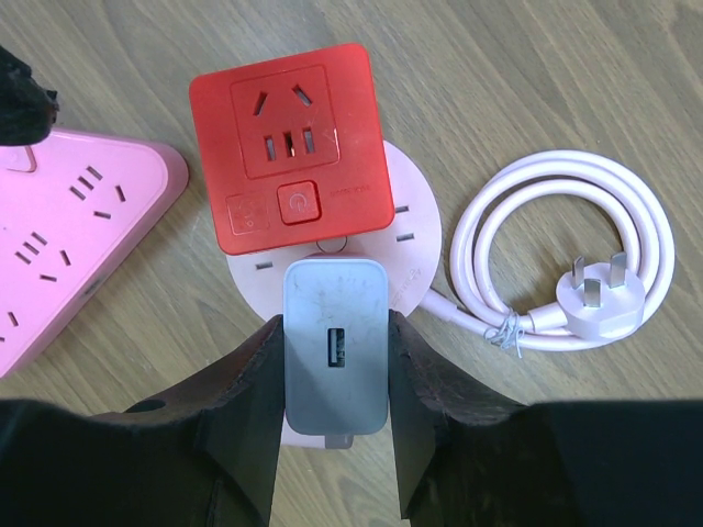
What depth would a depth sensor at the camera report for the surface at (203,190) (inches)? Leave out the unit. 9.0
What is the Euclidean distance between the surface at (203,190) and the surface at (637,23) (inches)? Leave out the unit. 9.1
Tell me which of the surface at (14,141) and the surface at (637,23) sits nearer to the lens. surface at (14,141)
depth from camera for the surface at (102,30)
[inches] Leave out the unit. 8.9
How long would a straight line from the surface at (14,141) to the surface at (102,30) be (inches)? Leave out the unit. 8.2
